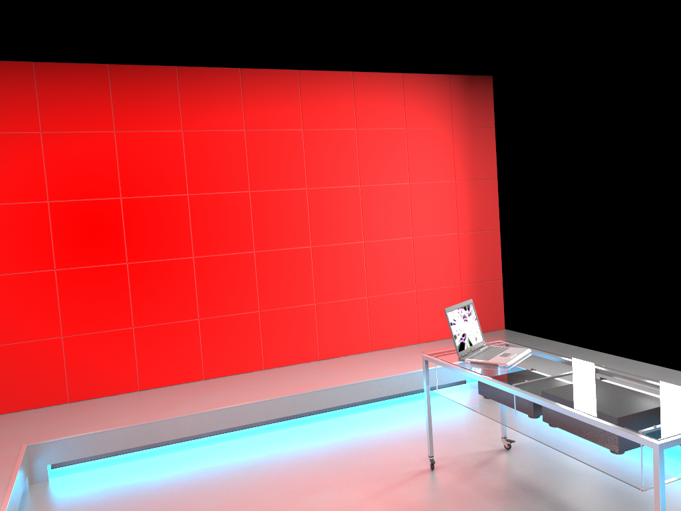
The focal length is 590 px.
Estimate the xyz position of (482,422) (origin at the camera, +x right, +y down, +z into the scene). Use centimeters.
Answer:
(99, 116, 412)

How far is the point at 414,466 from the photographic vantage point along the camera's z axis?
3485mm

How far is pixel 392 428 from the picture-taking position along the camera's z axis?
4.11 metres

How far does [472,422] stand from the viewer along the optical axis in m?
4.12

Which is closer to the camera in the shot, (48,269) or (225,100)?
(48,269)

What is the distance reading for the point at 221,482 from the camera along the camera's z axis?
3.45 meters

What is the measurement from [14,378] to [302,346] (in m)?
2.19

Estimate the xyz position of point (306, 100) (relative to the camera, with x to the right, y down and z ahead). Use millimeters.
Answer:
(-292, -1322, 5020)

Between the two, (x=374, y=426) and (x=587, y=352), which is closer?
(x=374, y=426)

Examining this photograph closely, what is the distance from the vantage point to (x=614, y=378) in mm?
2665

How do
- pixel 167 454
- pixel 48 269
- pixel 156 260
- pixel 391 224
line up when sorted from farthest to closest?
pixel 391 224, pixel 156 260, pixel 48 269, pixel 167 454

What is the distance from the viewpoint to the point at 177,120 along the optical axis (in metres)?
4.62

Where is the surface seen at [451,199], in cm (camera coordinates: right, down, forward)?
(105, -53, 562)

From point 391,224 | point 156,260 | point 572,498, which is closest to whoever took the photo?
point 572,498

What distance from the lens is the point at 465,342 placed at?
10.6 ft

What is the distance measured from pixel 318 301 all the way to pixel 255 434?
135 cm

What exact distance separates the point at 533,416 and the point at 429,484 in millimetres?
799

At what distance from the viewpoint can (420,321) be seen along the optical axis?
5540mm

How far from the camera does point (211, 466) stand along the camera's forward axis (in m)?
3.69

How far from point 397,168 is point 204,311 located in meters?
2.14

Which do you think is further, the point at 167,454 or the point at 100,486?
the point at 167,454

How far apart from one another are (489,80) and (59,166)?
154 inches

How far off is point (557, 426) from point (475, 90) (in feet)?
12.6
